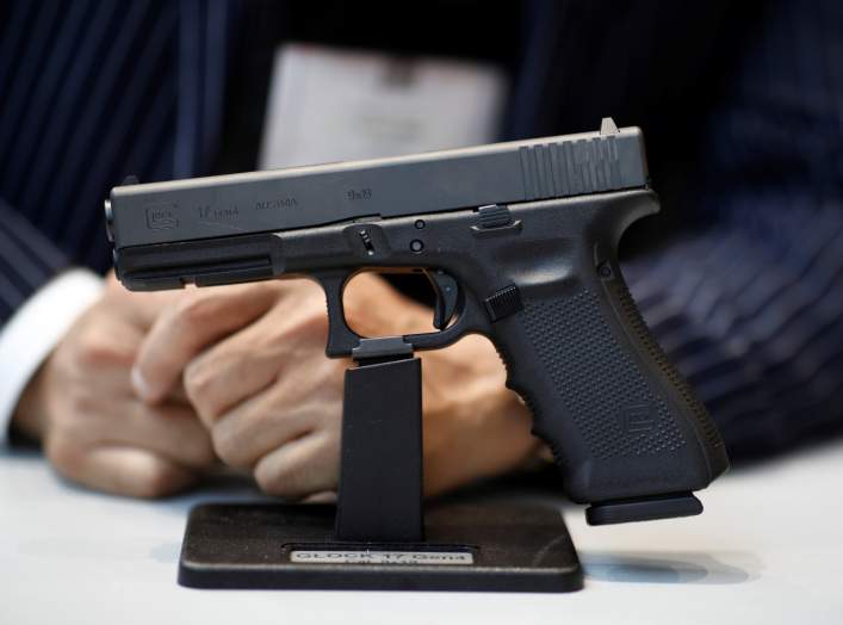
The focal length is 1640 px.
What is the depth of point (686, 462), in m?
0.563
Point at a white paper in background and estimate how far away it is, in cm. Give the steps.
Pixel: (374, 106)
Opposite edges: (267, 111), (503, 99)
Apparent size = sqrt((503 - 267)^2 + (111 - 99)^2) = 236 px
Physical size: about 11.0 cm
Distance = focal length * physical size / apparent size = 1640 * 11.0 / 236 = 76.4 cm
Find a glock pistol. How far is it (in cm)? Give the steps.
Pixel: (483, 280)
Opposite edges: (130, 180), (721, 443)
Apparent size = sqrt((721 - 130)^2 + (443 - 180)^2) = 647 px
Physical size: about 22.4 cm
Distance = focal length * physical size / apparent size = 1640 * 22.4 / 647 = 56.8 cm
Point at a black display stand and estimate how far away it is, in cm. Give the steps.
Pixel: (379, 518)
Opposite edges: (190, 518), (562, 521)
Apparent size = sqrt((562 - 190)^2 + (521 - 518)^2) = 372 px
Physical size: about 13.1 cm
Distance = focal length * physical size / apparent size = 1640 * 13.1 / 372 = 57.8 cm
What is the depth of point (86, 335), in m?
0.674
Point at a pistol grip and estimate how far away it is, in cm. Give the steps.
Pixel: (609, 400)
Opposite edges: (543, 292), (681, 514)
Apparent size = sqrt((681 - 543)^2 + (514 - 292)^2) = 261 px
Physical size: about 9.0 cm
Distance = focal length * physical size / apparent size = 1640 * 9.0 / 261 = 56.6 cm
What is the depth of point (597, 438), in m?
0.568
